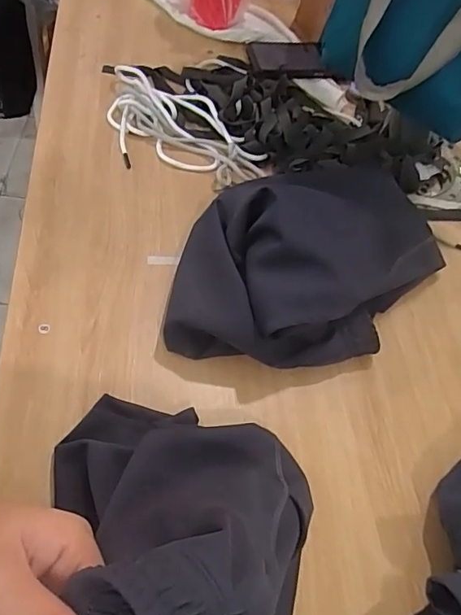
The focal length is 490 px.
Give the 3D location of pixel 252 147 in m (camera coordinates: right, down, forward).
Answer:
(0.023, -0.207, 0.644)

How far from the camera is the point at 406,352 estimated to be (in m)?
0.529

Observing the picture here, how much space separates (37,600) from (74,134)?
57.3cm

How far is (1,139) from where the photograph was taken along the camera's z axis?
1.597 m

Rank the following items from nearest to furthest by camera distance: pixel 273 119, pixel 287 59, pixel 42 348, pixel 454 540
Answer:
pixel 454 540, pixel 42 348, pixel 273 119, pixel 287 59

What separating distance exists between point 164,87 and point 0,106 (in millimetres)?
698

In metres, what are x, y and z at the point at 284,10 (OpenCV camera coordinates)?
(0.090, -0.545, 0.923)

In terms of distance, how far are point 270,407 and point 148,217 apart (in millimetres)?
262

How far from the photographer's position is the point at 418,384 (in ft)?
1.695

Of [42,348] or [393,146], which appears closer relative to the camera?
[42,348]

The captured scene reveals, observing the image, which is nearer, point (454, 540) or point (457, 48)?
point (454, 540)

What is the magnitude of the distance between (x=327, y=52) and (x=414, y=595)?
54.8cm

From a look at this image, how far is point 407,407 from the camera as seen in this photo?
0.504m

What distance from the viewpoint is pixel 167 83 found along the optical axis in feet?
2.312

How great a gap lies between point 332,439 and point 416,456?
0.252ft

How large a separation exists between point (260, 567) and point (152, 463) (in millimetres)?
133

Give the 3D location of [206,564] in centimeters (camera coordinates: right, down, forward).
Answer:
(-1.2, 11.3, 21.4)

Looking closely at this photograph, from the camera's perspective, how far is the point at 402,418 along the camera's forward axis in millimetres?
498

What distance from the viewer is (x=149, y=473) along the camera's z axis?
36.6 cm

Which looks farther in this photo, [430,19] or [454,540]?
[430,19]

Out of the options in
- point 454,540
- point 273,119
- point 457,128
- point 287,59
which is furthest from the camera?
point 287,59

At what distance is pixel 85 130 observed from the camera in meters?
0.626

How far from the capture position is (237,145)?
0.643 meters
